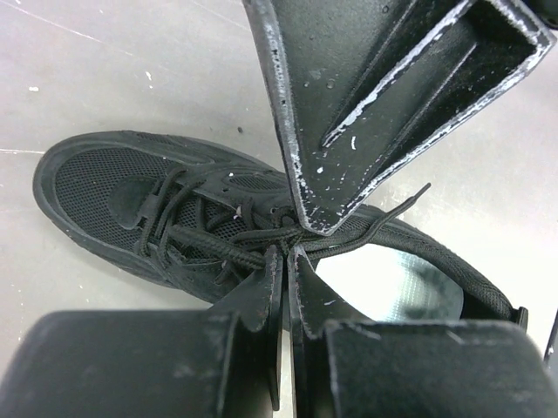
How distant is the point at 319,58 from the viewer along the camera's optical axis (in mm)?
80

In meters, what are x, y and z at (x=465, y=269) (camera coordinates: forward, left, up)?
(0.164, -0.088, -0.029)

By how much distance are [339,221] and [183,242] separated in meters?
0.082

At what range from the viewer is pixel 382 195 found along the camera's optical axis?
270 millimetres

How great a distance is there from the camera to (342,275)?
201 mm

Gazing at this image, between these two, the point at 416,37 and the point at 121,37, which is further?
the point at 121,37

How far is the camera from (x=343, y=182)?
0.343 feet

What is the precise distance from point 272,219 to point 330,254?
0.031m

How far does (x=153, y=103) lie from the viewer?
26.2 centimetres

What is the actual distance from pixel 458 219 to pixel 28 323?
329 mm

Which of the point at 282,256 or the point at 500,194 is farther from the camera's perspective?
the point at 500,194

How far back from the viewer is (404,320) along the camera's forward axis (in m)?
0.204

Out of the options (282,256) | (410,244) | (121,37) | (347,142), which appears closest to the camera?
(347,142)

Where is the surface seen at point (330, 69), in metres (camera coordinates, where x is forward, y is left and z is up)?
(0.082, -0.011, 0.034)

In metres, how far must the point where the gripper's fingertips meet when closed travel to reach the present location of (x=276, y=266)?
0.035

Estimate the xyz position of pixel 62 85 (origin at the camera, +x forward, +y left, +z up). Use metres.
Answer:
(0.258, 0.169, 0.095)

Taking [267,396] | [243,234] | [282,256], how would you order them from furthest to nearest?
1. [243,234]
2. [282,256]
3. [267,396]

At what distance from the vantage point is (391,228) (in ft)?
0.581

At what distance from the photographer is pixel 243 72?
0.892 feet

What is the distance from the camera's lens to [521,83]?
0.964 feet

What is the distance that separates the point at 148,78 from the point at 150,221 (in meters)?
0.149

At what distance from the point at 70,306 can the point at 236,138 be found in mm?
171

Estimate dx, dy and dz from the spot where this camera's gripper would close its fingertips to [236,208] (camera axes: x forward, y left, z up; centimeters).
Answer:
(1.3, 2.3, 2.0)

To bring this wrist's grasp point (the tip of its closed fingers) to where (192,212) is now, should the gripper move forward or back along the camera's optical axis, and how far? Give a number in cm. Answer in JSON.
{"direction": "forward", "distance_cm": 2.2}

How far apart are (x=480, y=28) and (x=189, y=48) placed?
0.800 feet

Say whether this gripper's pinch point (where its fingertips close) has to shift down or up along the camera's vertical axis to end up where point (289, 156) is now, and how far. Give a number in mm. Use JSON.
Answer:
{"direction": "up", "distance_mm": 34}

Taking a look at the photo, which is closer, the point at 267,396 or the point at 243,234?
the point at 267,396
